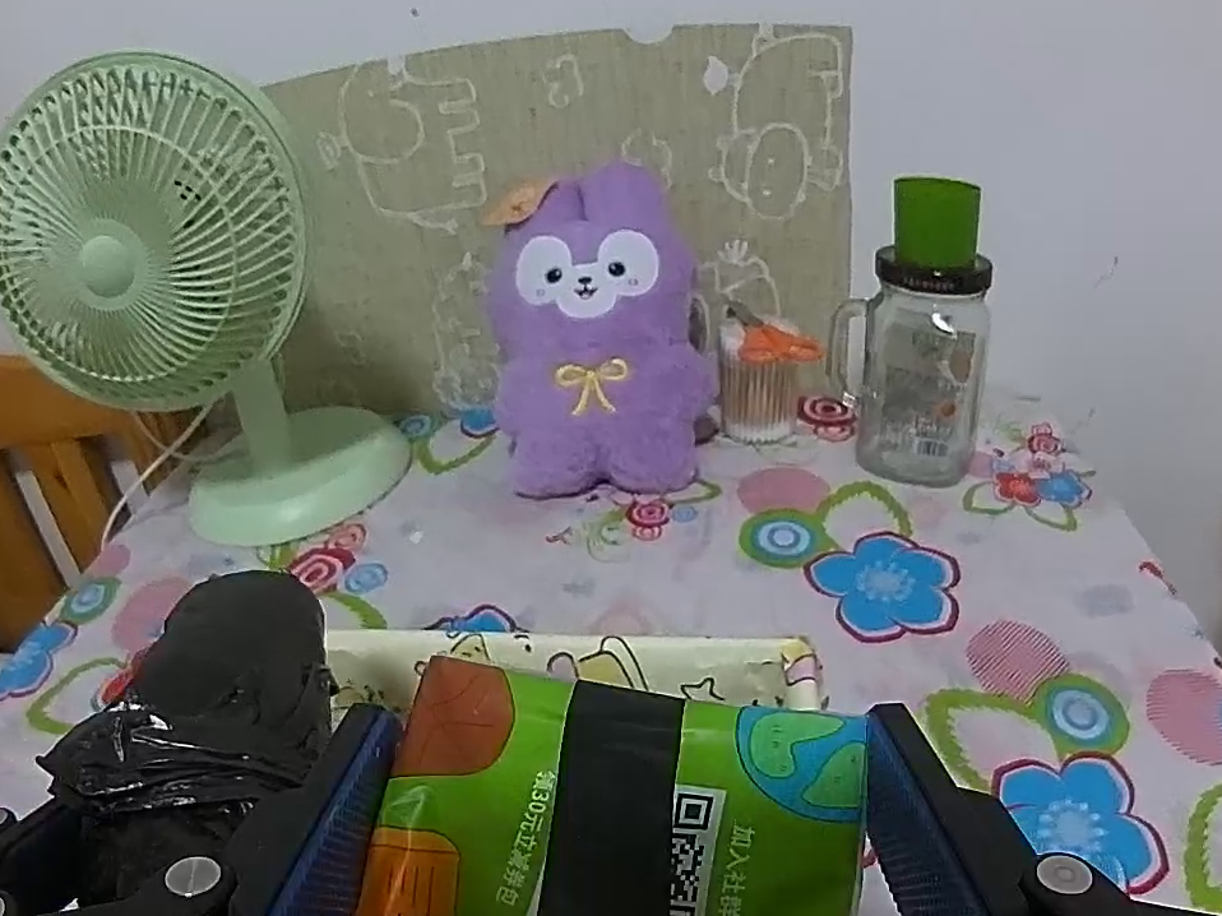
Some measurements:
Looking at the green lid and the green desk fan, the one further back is the green lid.
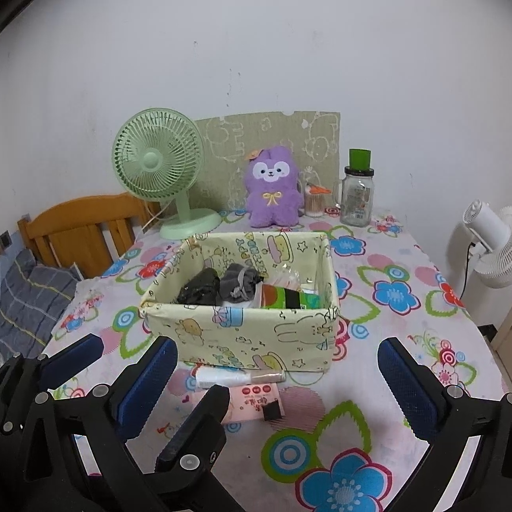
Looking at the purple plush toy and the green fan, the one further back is the purple plush toy.
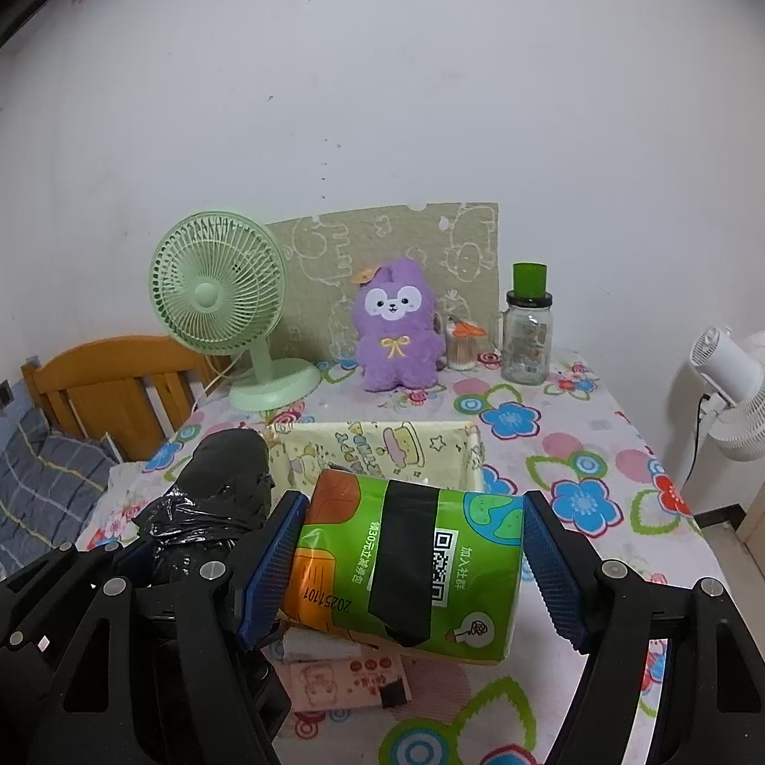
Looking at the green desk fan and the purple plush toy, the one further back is the purple plush toy.
